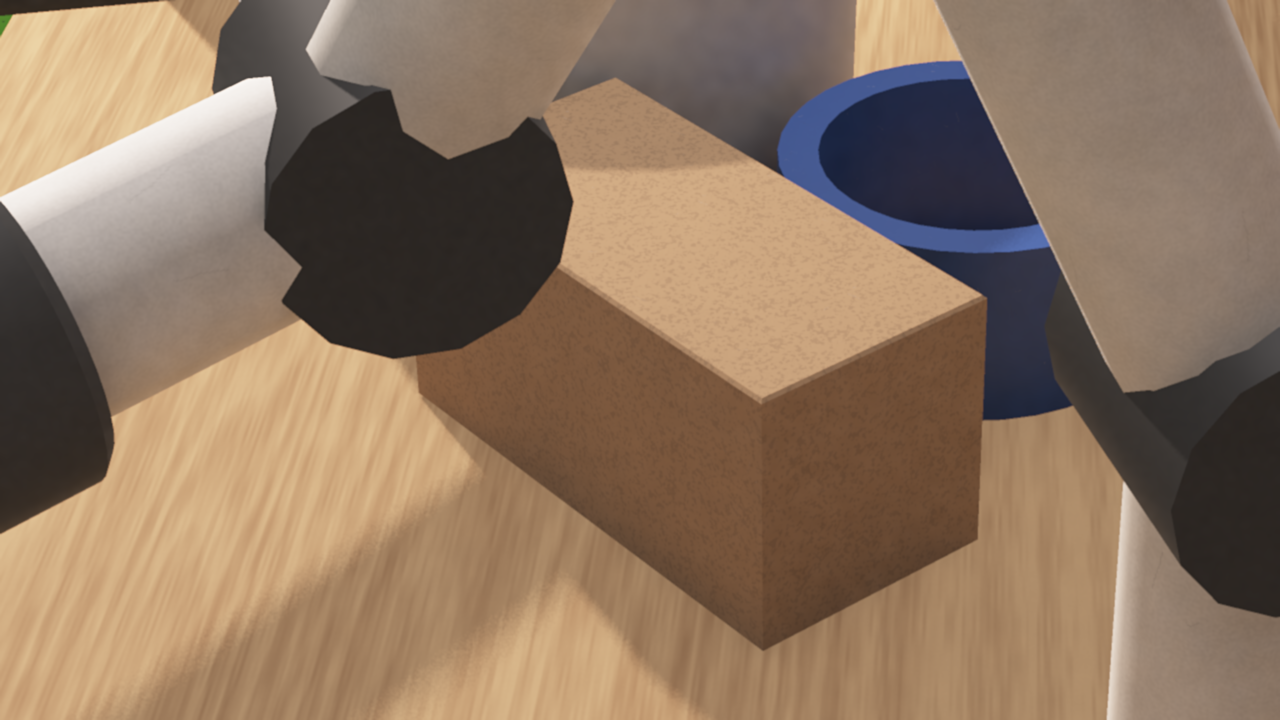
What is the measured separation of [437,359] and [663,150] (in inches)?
3.03

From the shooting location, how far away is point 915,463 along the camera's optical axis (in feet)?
2.350

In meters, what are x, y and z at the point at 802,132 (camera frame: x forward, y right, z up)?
(0.809, 0.041, 0.057)

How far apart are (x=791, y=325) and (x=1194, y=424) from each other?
7.44 inches

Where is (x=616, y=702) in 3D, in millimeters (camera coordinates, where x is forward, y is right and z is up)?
(699, -5, -74)

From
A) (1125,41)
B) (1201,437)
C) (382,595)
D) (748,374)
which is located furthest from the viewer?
(382,595)

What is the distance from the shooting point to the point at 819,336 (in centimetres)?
69.5

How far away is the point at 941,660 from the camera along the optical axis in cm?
70.8

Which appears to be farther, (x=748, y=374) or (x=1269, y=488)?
(x=748, y=374)

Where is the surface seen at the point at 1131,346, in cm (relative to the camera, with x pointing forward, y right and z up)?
(52.5, 8.0, 0.2)

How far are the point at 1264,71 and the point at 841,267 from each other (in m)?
0.259

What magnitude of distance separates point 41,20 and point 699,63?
26.1cm

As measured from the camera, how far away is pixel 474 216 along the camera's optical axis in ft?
1.795

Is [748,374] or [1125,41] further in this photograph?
[748,374]

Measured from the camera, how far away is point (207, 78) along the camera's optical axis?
943 millimetres

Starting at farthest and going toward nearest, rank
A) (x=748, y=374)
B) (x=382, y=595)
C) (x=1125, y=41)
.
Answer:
(x=382, y=595) > (x=748, y=374) > (x=1125, y=41)

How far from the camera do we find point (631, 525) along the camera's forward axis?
0.738 m

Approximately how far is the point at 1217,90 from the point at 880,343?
0.203m

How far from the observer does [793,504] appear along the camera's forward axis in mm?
696

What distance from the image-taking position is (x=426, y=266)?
550 mm

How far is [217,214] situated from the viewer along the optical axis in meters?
0.536

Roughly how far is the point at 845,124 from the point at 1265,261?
0.315 metres
